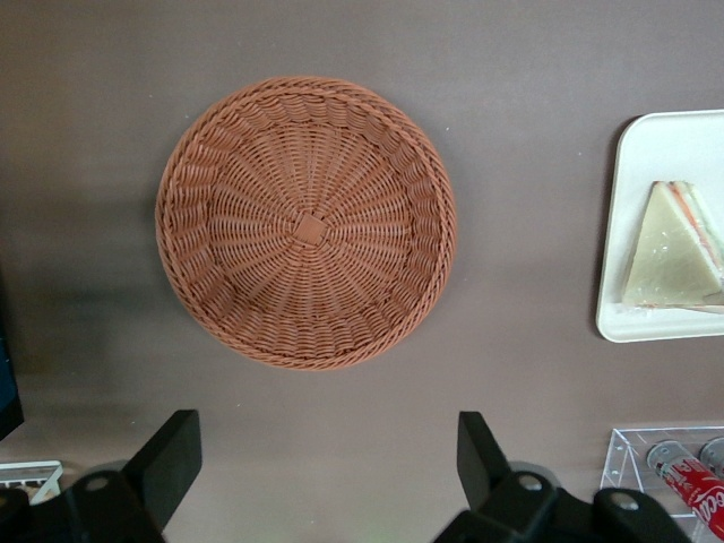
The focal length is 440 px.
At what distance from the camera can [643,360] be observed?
558 millimetres

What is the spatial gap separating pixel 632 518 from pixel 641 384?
576 mm

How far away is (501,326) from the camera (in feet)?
1.747

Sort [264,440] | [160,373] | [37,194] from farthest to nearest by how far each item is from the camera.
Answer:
[264,440] → [160,373] → [37,194]

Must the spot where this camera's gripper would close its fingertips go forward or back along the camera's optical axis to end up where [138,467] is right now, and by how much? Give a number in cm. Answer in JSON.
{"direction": "back", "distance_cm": 5.0}

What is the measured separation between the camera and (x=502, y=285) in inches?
20.30

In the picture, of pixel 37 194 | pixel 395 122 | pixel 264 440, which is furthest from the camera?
pixel 264 440

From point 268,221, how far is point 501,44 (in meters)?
0.295

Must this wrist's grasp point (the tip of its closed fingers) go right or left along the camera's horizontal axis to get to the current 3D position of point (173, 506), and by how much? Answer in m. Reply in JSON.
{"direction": "left", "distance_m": 0.044}

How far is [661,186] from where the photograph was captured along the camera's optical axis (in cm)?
47.9

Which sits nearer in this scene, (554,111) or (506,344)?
(554,111)

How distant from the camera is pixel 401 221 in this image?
18.48 inches

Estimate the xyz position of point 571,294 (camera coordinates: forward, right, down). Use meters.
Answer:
(0.524, 0.248, 0.021)

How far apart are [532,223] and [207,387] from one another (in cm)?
43.2

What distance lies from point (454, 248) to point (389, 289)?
0.091 meters

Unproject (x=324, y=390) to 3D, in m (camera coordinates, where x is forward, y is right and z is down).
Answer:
(0.547, -0.051, 0.142)

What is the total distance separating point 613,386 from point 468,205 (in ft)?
1.038

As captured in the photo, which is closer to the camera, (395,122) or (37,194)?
(395,122)

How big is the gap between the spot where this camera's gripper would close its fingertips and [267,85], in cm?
32.2

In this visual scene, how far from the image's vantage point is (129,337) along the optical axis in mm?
512

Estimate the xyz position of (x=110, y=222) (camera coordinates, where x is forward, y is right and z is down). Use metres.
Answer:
(0.468, -0.274, -0.059)

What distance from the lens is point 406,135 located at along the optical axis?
1.307 ft

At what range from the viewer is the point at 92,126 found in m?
0.438

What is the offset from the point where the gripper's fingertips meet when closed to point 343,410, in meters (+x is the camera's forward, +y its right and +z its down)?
(0.395, -0.016, 0.117)

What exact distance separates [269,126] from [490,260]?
281 mm

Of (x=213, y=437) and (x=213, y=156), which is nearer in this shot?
(x=213, y=156)

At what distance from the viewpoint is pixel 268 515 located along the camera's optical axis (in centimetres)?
60.6
